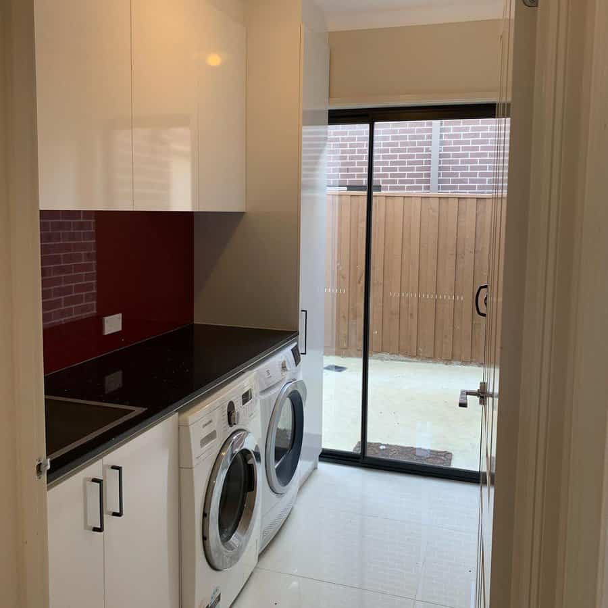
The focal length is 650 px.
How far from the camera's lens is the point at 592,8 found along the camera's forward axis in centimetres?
56

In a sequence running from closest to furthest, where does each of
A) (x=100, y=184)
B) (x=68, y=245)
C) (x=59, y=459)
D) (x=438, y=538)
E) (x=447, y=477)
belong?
(x=59, y=459)
(x=100, y=184)
(x=68, y=245)
(x=438, y=538)
(x=447, y=477)

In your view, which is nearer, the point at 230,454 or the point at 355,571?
the point at 230,454

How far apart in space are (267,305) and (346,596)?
146 centimetres

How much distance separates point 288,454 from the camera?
3.20 meters

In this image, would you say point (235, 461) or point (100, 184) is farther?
point (235, 461)

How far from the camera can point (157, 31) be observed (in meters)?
2.37

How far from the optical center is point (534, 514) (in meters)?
0.64

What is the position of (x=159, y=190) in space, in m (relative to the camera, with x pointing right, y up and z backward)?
(-0.54, 0.43, -2.46)

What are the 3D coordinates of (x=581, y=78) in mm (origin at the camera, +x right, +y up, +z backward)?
(246, 200, -581)

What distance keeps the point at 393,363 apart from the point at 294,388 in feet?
3.35

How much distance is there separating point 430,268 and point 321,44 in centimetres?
138

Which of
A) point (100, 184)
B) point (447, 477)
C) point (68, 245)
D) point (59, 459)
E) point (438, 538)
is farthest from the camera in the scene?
point (447, 477)

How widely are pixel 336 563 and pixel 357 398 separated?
128 cm

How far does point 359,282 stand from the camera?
12.9 ft

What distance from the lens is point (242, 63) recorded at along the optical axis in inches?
127

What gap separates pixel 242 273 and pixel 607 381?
2954 mm

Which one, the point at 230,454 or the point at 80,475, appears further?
the point at 230,454

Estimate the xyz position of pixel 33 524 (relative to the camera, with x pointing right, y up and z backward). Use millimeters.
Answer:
(-432, -352, -1044)

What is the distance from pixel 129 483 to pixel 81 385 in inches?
23.4

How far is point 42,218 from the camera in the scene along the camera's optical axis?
233 cm

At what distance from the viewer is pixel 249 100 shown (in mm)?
3305

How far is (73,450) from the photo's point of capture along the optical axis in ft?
5.41
